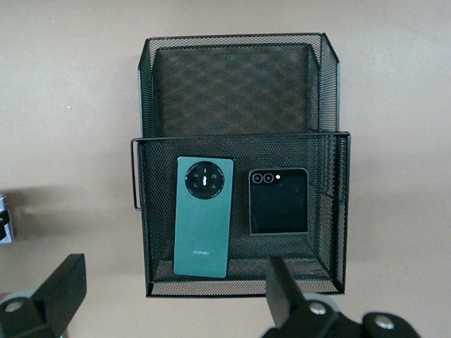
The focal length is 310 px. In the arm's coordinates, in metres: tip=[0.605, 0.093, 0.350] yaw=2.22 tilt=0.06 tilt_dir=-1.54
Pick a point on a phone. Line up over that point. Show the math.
Phone: at (205, 178)
Where the gripper would land: (196, 185)
Error right in the picture: about 0.012 m
Error up in the picture: about 0.009 m
Picture right, in the arm's axes = (cos(yaw), sin(yaw)) = (cos(2.22), sin(2.22)) = (-0.605, 0.797)
Picture up, in the arm's axes = (-sin(yaw), cos(yaw)) = (-0.797, -0.605)
Move = error right * picture right + error up * picture up = 0.012 * (-0.605, 0.797) + 0.009 * (-0.797, -0.605) = (-0.014, 0.004) m
Target = tip + move = (0.605, 0.093) + (-0.014, 0.004) = (0.591, 0.097) m
Distance to move = sqrt((-0.014)^2 + 0.004^2) = 0.015 m
Already lined up (within 0.02 m)? 0.015 < 0.02, so yes
